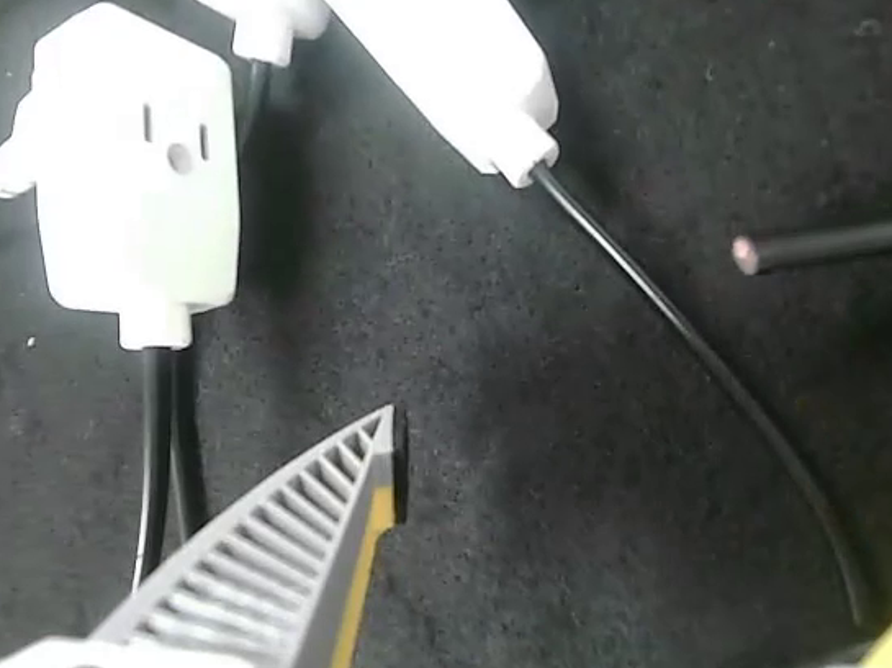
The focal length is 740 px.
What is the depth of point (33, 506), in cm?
17.0
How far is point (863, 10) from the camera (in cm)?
12.1
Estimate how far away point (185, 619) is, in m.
0.083
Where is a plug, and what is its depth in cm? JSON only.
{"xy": [123, 126], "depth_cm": 12.3}
